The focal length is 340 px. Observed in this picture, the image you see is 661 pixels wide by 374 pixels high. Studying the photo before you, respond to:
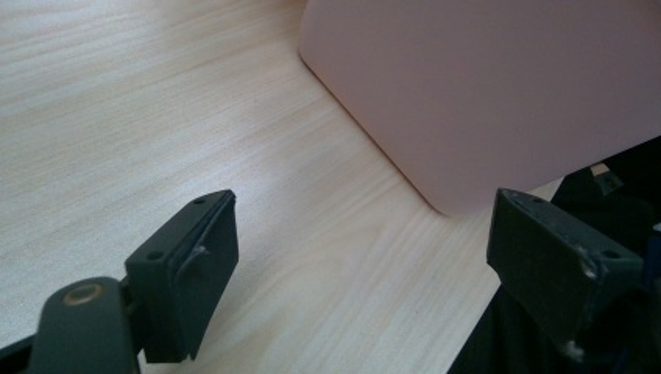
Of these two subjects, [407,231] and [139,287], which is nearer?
[139,287]

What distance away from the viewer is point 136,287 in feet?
0.211

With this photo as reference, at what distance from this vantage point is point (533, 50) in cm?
12.1

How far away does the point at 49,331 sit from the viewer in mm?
53

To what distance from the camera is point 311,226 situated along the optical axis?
0.548 feet

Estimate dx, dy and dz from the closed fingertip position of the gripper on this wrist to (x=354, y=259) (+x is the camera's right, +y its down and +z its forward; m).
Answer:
(0.002, 0.029, 0.056)

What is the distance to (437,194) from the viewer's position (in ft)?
0.626

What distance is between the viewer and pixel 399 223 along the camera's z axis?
0.621ft

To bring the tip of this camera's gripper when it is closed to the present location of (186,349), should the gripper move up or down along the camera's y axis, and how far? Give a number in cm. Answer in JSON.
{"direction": "down", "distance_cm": 2.6}

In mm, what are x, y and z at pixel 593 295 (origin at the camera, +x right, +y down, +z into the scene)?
(49, 20, 63)

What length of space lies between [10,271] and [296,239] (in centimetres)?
10.5

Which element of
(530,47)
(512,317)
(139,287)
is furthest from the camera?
(512,317)

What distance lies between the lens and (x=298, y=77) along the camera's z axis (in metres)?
0.201

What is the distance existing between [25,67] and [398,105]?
0.168 m

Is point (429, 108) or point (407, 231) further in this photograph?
point (407, 231)

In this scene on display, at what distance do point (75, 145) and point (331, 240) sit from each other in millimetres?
118

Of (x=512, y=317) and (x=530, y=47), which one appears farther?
(x=512, y=317)

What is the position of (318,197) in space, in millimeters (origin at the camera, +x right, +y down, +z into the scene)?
(-6, 5, 175)

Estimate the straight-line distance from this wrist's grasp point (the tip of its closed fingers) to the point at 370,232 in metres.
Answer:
0.069

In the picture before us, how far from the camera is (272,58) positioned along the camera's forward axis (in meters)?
0.198

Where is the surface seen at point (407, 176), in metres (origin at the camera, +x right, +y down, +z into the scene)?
(0.045, -0.006, 0.198)

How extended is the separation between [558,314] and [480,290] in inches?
5.27

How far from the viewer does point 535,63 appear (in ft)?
0.402

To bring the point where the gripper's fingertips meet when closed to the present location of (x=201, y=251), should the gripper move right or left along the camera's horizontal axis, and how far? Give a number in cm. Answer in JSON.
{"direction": "left", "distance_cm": 3.8}

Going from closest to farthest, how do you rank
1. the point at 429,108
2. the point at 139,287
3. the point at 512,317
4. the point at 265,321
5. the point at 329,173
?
the point at 139,287 < the point at 265,321 < the point at 429,108 < the point at 329,173 < the point at 512,317

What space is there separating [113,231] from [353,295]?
107mm
